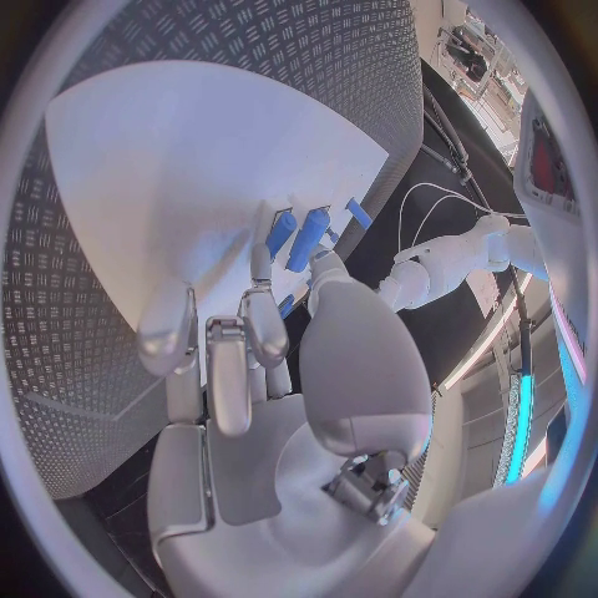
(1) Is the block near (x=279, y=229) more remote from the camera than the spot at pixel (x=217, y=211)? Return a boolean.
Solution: True
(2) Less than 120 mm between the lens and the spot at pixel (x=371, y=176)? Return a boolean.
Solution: False
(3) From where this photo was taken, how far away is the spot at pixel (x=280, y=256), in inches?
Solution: It's about 6.6 in away.
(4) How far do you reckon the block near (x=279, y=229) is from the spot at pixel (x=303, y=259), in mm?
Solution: About 58 mm apart.
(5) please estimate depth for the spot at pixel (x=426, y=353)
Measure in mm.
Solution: The camera is 900 mm from the spot at pixel (x=426, y=353).
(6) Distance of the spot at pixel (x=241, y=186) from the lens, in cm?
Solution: 9.1 cm, roughly.
